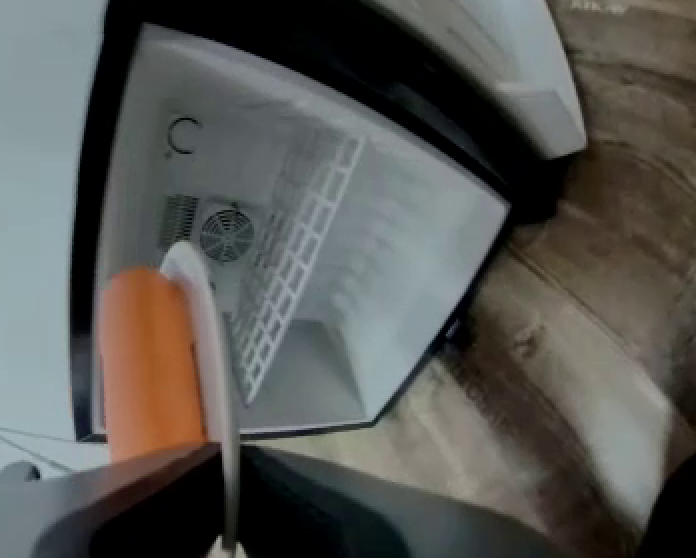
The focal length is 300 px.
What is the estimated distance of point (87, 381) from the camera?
0.617 ft

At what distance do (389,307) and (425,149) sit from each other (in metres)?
0.274

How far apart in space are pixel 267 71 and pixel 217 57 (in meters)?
0.032

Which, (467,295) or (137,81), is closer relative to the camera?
(137,81)

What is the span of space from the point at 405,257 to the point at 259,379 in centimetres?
27.9

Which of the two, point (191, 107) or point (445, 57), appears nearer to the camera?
point (445, 57)

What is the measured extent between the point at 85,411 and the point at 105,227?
200mm

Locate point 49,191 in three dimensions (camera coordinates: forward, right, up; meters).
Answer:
(0.341, -0.500, 0.167)

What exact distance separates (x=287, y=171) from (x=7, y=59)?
0.491m

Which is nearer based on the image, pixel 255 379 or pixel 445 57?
pixel 445 57

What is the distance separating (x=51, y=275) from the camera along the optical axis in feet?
1.343

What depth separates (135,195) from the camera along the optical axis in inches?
12.76

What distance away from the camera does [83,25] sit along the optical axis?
0.835 ft

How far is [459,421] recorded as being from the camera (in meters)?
0.431

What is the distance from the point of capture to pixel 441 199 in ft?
1.429

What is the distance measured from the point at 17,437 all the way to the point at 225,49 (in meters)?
1.279

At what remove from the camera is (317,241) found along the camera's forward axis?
309mm

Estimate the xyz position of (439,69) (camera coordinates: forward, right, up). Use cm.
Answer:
(19.8, 7.2, 14.3)

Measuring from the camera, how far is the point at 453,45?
194 mm

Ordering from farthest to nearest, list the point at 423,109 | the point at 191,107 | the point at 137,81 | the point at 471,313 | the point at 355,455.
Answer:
1. the point at 355,455
2. the point at 471,313
3. the point at 191,107
4. the point at 423,109
5. the point at 137,81

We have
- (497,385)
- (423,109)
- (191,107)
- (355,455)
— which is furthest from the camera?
(355,455)

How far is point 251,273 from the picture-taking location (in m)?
0.433

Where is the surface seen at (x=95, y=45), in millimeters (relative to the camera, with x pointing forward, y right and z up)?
(281, -342, 374)
